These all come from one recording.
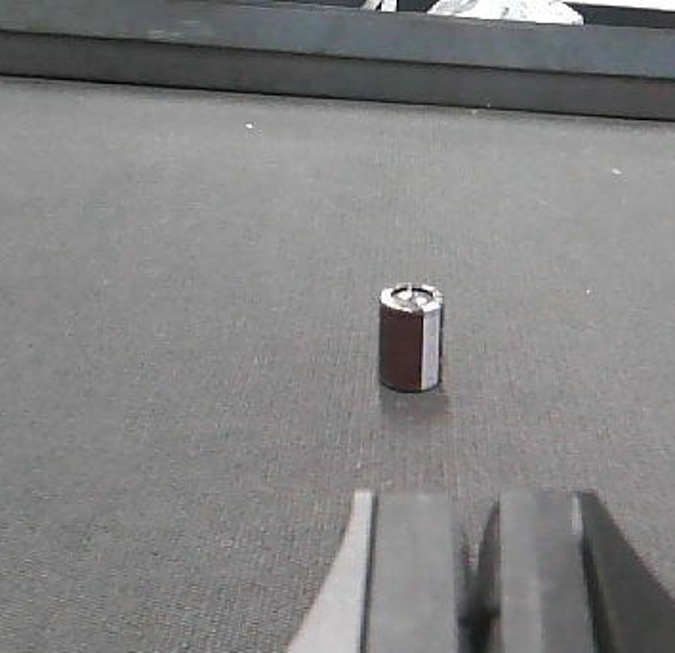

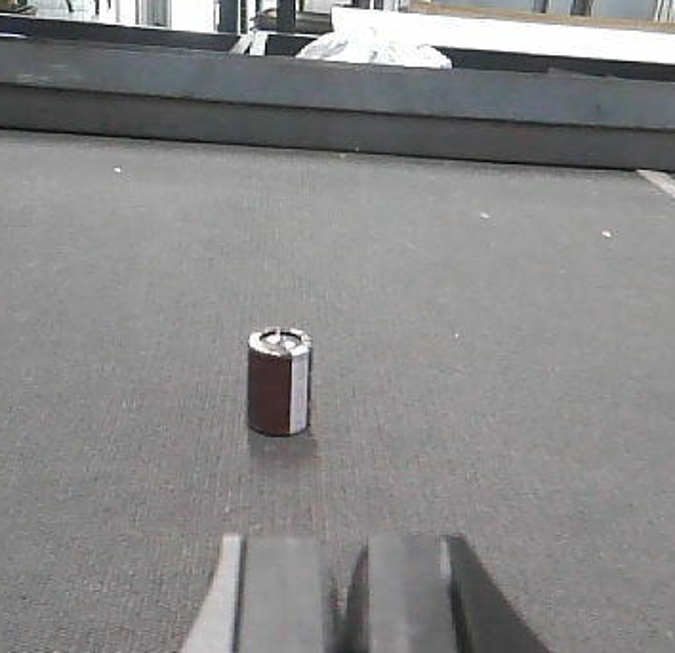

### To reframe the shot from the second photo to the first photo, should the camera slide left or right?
Left.

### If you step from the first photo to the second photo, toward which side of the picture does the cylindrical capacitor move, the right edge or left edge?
Left edge.

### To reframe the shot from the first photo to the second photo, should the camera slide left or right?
Right.

